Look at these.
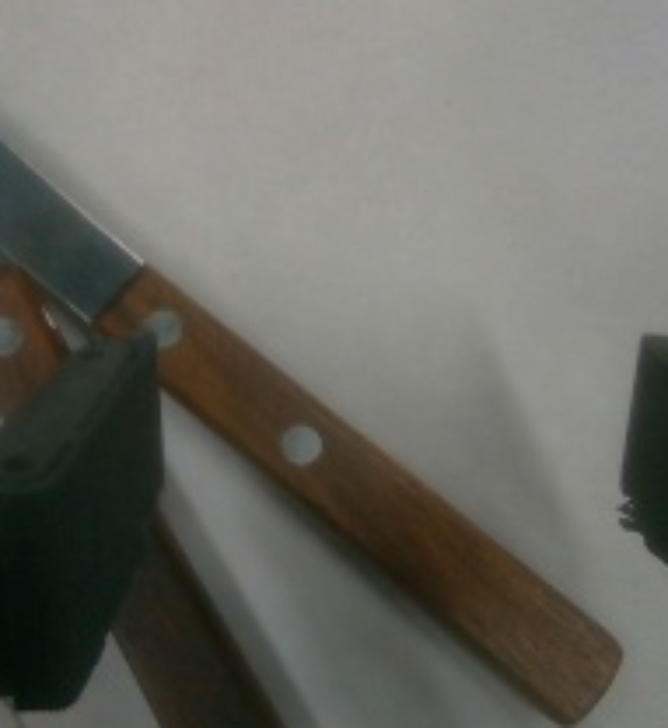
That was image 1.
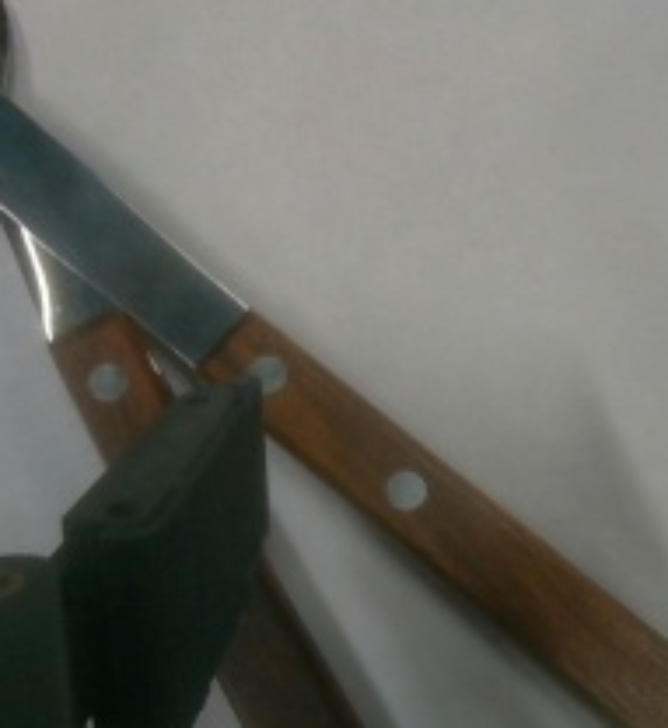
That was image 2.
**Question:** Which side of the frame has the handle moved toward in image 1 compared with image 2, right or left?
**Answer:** Left.

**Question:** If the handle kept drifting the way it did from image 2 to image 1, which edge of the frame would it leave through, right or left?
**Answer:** Left.

